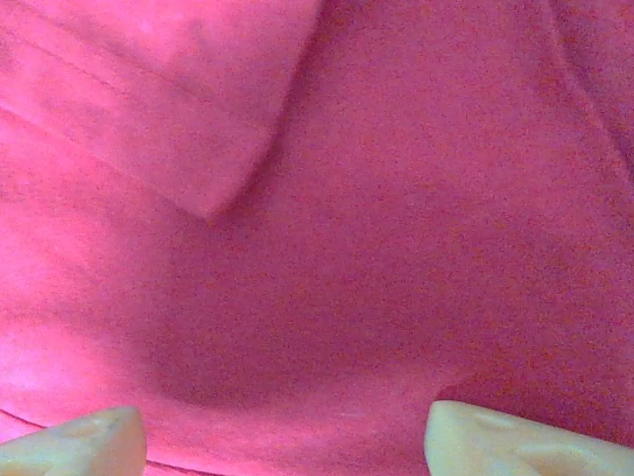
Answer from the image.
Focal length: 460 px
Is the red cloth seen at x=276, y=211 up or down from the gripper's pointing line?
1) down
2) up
2
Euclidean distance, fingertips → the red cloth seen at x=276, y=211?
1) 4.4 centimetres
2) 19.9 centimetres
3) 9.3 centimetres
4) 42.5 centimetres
1
